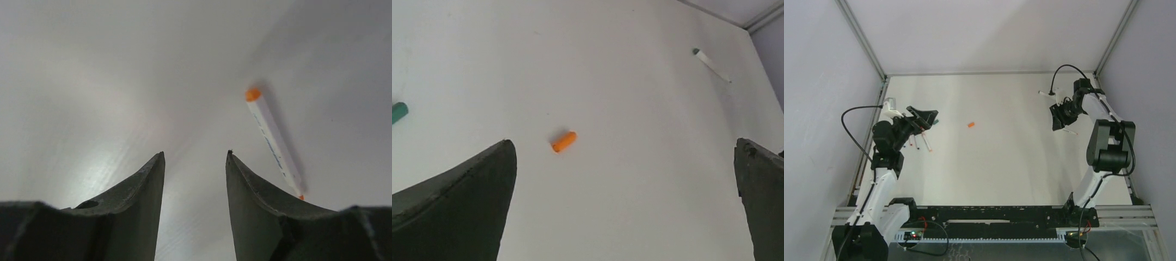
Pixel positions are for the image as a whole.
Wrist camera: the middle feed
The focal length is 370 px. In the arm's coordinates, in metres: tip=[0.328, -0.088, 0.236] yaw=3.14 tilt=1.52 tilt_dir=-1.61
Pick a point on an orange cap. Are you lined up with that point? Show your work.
Orange cap: at (563, 142)
Spot straight below the gripper: (446, 254)
Gap right in the image: about 0.089 m
Gap up in the image: about 0.132 m
Image right, in the arm's axes = (cos(yaw), sin(yaw)) = (cos(3.14), sin(3.14)) = (-1.000, 0.002)
Image up, in the arm's axes = (-sin(yaw), cos(yaw)) = (-0.002, -1.000)
Move = gap right * image right + gap up * image up = 0.089 * (-1.000, 0.002) + 0.132 * (-0.002, -1.000) = (-0.089, -0.132) m
Goal = tip + move = (0.328, -0.088) + (-0.089, -0.132) = (0.239, -0.220) m
Distance to move = sqrt((-0.089)^2 + (-0.132)^2) = 0.159 m
Lined up (within 0.02 m)? 0.159 >= 0.02, so no
